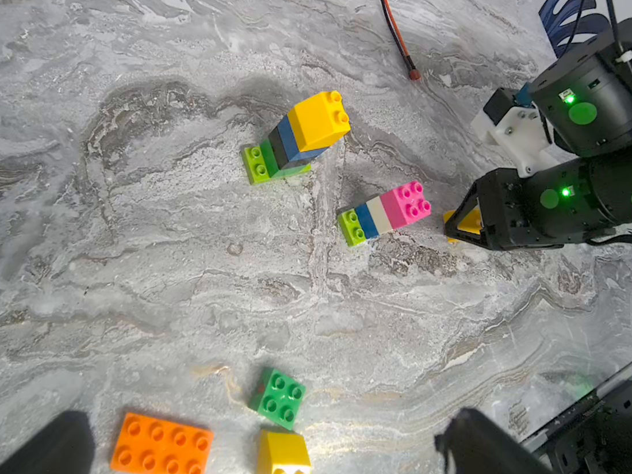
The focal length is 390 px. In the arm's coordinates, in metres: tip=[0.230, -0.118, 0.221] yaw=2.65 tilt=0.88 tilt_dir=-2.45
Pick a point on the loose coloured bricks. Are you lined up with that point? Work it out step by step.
Loose coloured bricks: at (162, 448)
Where the gripper would land if lowered straight down: (152, 381)
Gap right in the picture ≈ 0.009 m
Gap up in the picture ≈ -0.040 m
Picture right, in the arm's axes = (cos(yaw), sin(yaw)) = (cos(2.65), sin(2.65)) = (-0.882, 0.472)
Picture up, in the arm's axes = (-sin(yaw), cos(yaw)) = (-0.472, -0.882)
Move = gap right · picture right + gap up · picture up = 0.009 · (-0.882, 0.472) + (-0.040) · (-0.472, -0.882) = (0.011, 0.040) m
Target = tip + move = (0.230, -0.118) + (0.011, 0.040) = (0.241, -0.078) m
Length of the move = √(0.011² + 0.040²) = 0.041 m
Lined up (within 0.02 m)? 0.041 ≥ 0.02, so no
